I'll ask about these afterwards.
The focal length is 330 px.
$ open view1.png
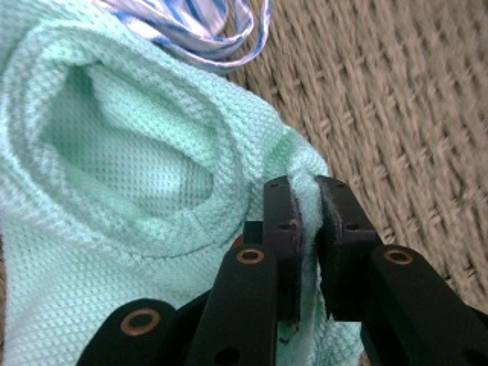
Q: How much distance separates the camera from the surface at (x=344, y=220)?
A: About 79 millimetres from the camera.
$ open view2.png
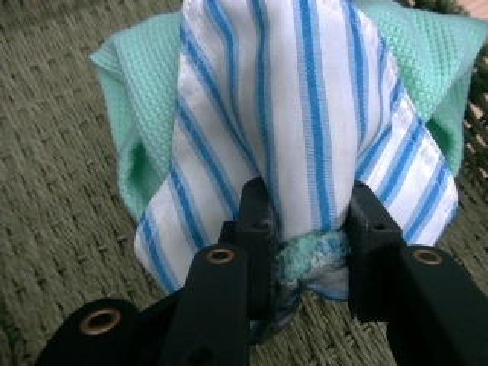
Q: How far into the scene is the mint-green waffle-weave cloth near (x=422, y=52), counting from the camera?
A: Around 111 millimetres.
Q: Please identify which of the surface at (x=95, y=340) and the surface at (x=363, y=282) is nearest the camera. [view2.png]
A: the surface at (x=95, y=340)
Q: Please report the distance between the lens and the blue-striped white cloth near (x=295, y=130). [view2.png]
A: The depth is 84 millimetres.
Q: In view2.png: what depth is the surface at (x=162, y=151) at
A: It's about 118 millimetres away.
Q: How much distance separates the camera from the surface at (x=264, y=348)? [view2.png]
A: Roughly 165 millimetres from the viewpoint.
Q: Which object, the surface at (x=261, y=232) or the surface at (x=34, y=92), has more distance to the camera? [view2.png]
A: The more distant is the surface at (x=34, y=92).
